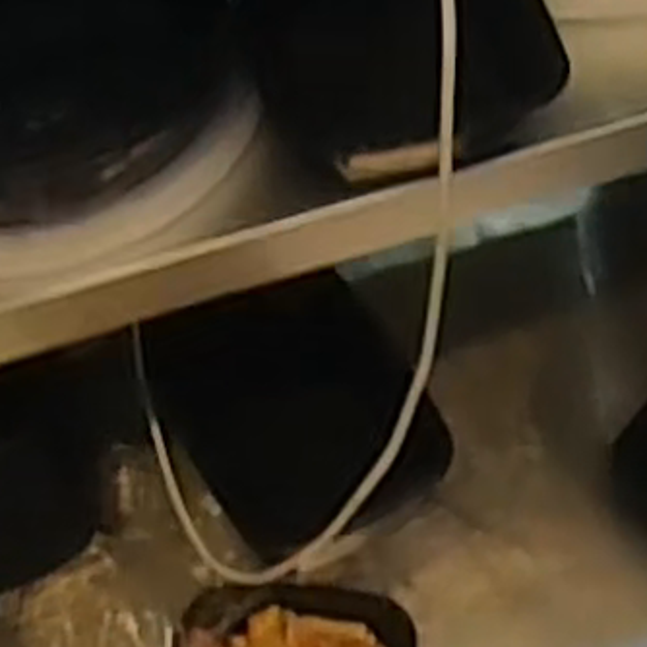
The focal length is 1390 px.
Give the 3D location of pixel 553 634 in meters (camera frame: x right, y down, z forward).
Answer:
(0.139, 0.188, 0.826)

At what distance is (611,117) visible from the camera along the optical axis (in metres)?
0.676

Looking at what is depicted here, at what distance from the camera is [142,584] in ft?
2.796

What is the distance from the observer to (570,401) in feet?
3.118

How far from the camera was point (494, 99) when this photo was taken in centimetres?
70.5

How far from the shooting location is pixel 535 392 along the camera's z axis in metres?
0.939

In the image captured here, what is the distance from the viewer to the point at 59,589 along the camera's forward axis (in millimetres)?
855

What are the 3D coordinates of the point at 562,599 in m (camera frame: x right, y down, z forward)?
(0.147, 0.170, 0.840)

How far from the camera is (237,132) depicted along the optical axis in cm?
68.3

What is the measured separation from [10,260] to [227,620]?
25.2cm

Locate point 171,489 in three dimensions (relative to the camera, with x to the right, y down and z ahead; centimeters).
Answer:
(-9.6, 10.6, 89.1)

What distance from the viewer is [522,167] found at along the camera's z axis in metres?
0.676

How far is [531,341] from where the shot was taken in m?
0.945

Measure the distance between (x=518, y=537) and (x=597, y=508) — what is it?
5.7 centimetres

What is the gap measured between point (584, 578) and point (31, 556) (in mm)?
339

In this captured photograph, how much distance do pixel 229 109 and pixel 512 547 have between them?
1.154 feet
